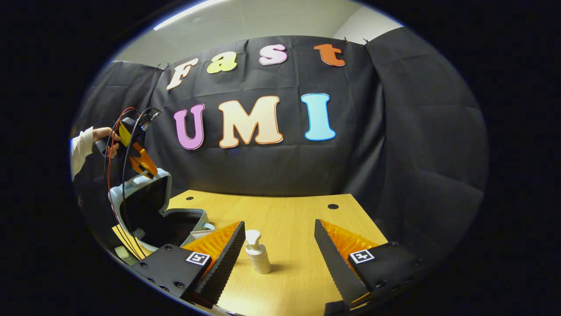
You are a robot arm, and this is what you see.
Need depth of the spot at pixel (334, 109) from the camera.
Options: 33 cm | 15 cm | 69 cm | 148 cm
69 cm
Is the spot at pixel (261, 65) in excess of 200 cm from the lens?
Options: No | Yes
No
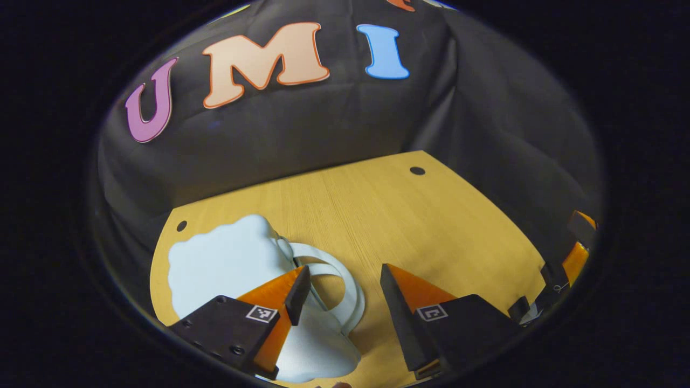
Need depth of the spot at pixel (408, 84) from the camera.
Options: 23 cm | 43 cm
43 cm
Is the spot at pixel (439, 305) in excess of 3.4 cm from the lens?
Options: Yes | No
Yes
